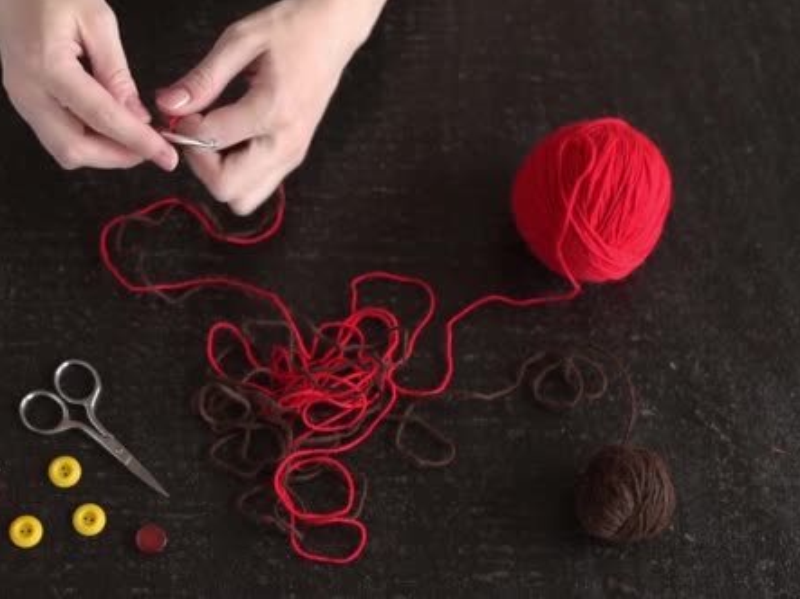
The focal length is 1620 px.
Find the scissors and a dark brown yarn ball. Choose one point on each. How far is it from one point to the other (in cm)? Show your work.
Scissors: pixel (85, 426), depth ~ 91.8 cm
Dark brown yarn ball: pixel (625, 495), depth ~ 87.9 cm
Gap in the image plane ~ 29.9 cm
Depth gap = 91.8 - 87.9 = 3.9 cm
Straight-line distance = sqrt(gap in the image plane**2 + depth gap**2) = sqrt(29.9**2 + 3.9**2) = 30.2 cm
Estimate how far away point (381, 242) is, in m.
0.977
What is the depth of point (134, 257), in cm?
96.5
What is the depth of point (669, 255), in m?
0.986
